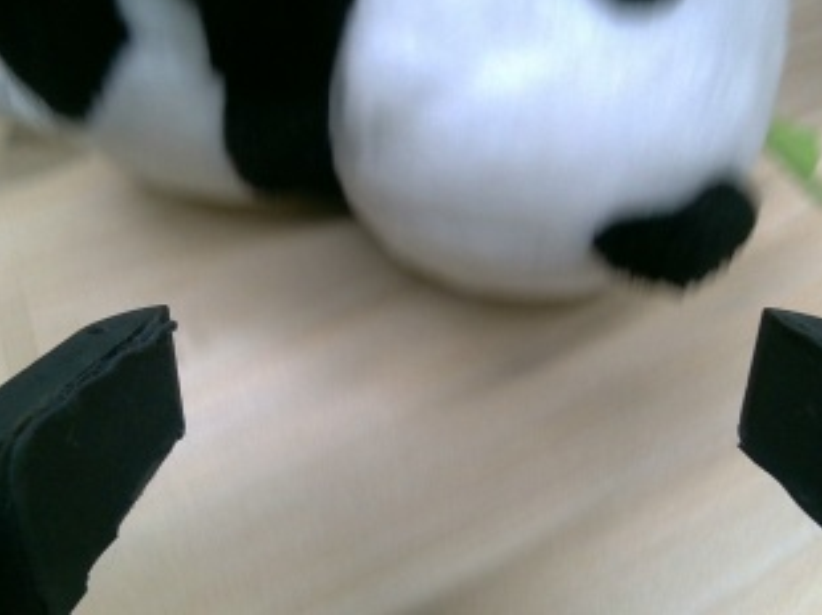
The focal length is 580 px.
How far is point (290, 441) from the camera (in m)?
0.16
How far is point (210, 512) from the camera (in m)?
0.15
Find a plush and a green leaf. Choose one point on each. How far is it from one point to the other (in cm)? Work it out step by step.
Plush: at (526, 117), depth: about 11.6 cm
Green leaf: at (794, 139), depth: about 17.0 cm
Offset in the image plane: about 9.3 cm
Depth offset = 17.0 - 11.6 = 5.4 cm
Straight-line distance = sqrt(offset in the image plane^2 + depth offset^2) = sqrt(9.3^2 + 5.4^2) = 10.8 cm
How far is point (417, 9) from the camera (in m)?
0.12
